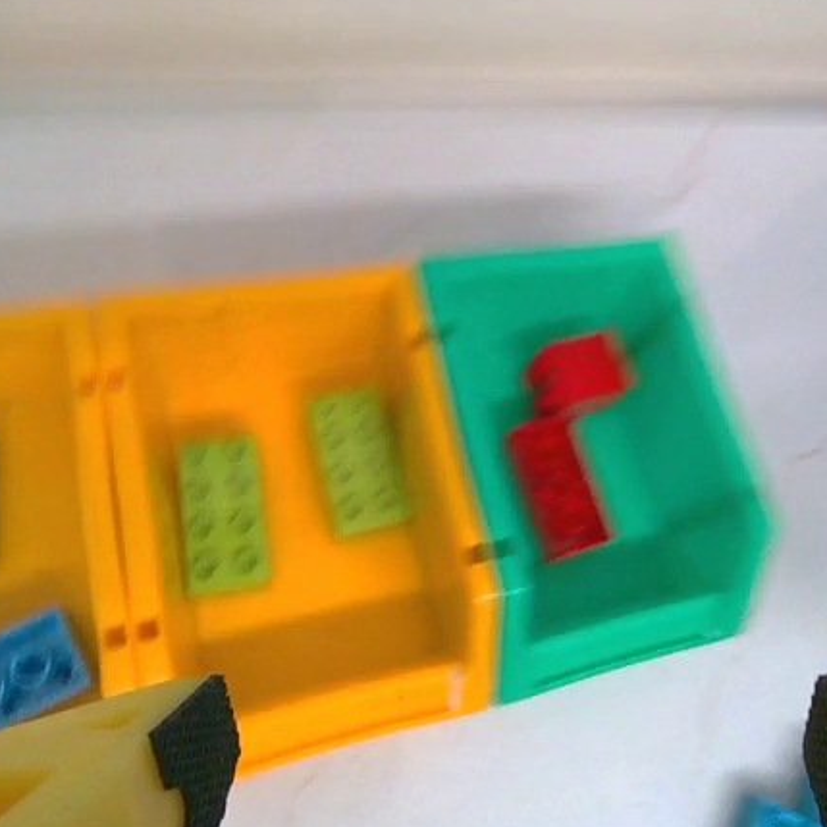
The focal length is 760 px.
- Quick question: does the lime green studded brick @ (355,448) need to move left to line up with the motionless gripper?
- no
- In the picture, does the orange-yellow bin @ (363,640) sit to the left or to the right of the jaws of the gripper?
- left
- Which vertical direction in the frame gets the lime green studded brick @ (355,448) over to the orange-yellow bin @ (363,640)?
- down
